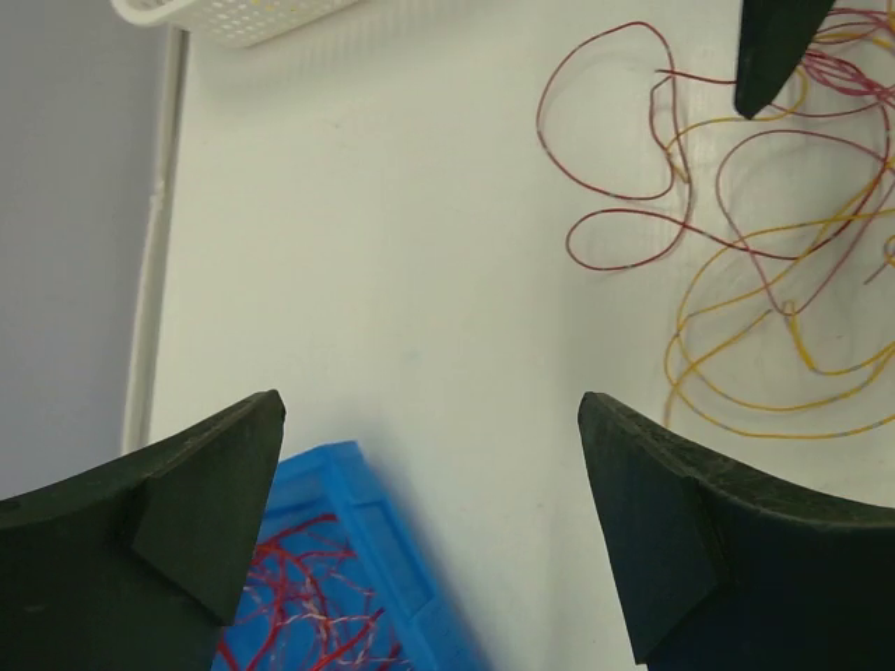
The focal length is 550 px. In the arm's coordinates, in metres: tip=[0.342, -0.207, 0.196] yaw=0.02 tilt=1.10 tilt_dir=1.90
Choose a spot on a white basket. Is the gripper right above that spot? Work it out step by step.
White basket: at (231, 21)
Spot straight below the gripper: (608, 404)
Gap right in the image ≈ -0.248 m
Gap up in the image ≈ 0.287 m
Image right, in the arm's axes = (cos(yaw), sin(yaw)) = (cos(0.02), sin(0.02)) = (1.000, 0.020)
Image up, in the arm's axes = (-sin(yaw), cos(yaw)) = (-0.020, 1.000)
Move = gap right × image right + gap up × image up = -0.248 × (1.000, 0.020) + 0.287 × (-0.020, 1.000) = (-0.254, 0.282) m
Target = tip + move = (0.342, -0.207) + (-0.254, 0.282) = (0.088, 0.075) m
Length of the move = √((-0.254)² + 0.282²) = 0.380 m
Lined up (within 0.02 m)? 0.380 ≥ 0.02, so no
